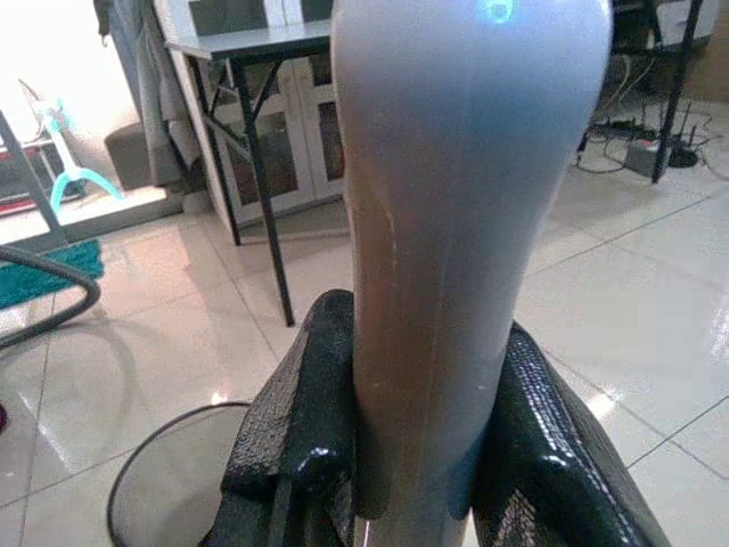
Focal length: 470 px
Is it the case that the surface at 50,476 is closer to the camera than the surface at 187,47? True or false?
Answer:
true
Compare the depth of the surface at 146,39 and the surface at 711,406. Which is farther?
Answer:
surface at 146,39
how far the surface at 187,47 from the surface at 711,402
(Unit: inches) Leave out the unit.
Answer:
51.4
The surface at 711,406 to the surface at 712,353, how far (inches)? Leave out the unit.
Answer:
5.8
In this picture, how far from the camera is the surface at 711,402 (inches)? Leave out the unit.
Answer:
34.7
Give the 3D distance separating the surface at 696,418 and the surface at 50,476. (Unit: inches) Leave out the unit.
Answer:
48.2
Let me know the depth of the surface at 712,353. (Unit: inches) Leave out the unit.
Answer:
38.3
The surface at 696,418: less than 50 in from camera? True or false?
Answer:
true
